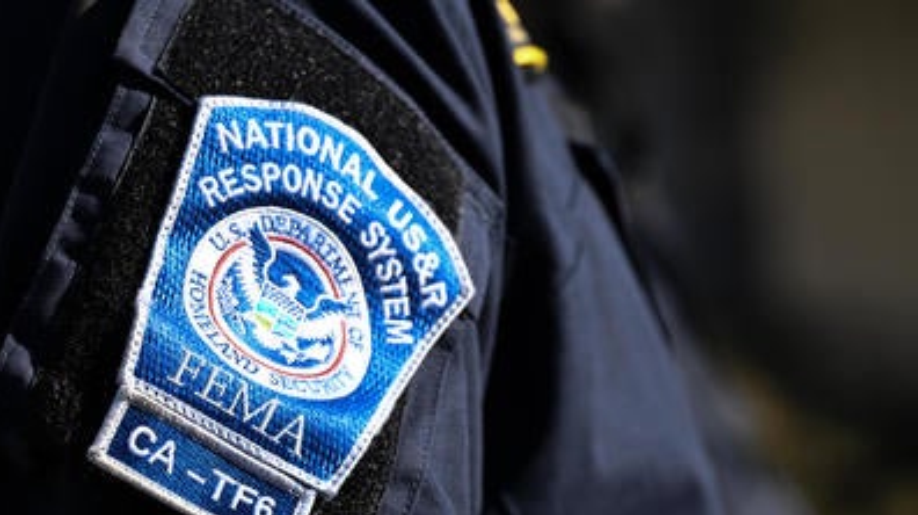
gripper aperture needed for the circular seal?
0.047 m.
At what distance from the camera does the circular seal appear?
0.704 m.
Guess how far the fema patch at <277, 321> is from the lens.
0.703 m.
